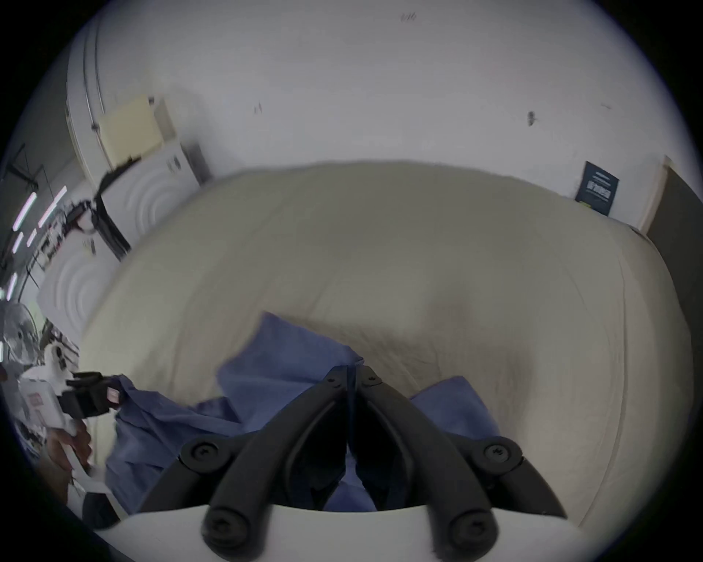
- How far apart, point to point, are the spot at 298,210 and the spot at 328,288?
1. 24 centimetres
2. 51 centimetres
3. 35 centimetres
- 1
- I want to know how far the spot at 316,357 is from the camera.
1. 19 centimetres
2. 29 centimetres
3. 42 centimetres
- 1
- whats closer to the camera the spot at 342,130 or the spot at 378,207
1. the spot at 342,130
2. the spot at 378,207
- 2
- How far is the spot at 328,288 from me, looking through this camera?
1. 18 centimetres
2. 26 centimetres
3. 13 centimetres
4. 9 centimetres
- 2
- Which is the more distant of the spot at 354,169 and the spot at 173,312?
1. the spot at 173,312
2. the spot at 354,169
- 2
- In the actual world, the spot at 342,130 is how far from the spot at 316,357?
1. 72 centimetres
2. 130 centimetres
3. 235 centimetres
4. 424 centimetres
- 1
